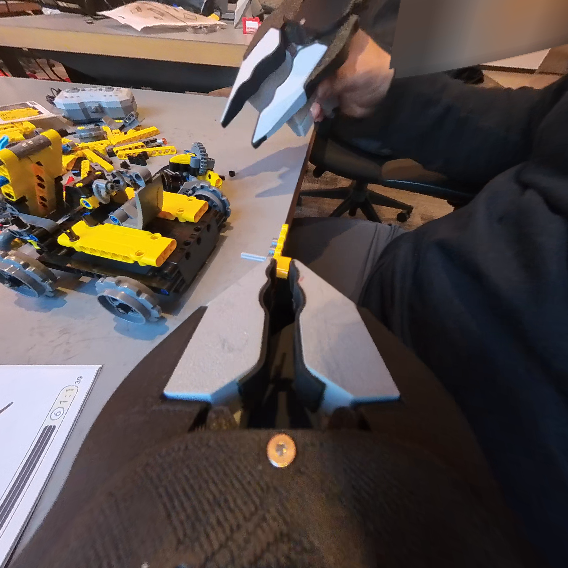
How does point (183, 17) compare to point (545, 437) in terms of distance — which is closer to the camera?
point (545, 437)

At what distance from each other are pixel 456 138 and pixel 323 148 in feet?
1.445

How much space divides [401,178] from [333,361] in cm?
40.3

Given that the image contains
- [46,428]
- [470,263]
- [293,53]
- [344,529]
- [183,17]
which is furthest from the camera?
[183,17]

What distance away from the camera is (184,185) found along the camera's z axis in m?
0.217

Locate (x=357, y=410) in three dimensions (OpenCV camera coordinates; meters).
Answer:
(0.019, 0.033, 0.062)

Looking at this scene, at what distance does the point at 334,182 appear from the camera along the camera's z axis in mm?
1555

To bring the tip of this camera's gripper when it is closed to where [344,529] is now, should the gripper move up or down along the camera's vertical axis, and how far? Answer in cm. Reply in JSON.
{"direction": "down", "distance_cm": 5.6}

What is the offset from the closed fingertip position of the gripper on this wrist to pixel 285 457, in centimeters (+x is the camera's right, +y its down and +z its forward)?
(0.0, 5.3, -10.0)

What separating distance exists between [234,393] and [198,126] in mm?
453

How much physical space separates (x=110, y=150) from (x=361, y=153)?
63.4 cm

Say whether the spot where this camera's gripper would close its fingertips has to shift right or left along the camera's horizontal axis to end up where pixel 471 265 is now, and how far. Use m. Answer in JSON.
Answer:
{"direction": "right", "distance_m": 0.124}

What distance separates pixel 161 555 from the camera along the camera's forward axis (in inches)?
1.48

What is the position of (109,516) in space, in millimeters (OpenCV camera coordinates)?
(-30, 40, 41)

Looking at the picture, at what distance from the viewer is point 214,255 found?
0.678ft

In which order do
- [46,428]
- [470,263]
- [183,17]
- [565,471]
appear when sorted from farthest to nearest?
[183,17] > [470,263] > [46,428] > [565,471]

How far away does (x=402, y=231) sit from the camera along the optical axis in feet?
1.233

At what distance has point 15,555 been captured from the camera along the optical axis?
0.313 ft

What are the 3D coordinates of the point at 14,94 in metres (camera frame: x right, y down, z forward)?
(-0.529, -0.373, 0.468)

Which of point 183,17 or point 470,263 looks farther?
point 183,17

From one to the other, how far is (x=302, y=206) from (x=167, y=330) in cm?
132.0

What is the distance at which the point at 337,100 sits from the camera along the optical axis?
0.276 metres

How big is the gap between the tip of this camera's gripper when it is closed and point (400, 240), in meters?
0.181

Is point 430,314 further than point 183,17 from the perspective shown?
No

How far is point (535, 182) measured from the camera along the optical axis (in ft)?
0.556

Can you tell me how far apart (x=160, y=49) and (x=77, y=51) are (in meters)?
0.187

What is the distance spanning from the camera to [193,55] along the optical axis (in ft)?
1.486
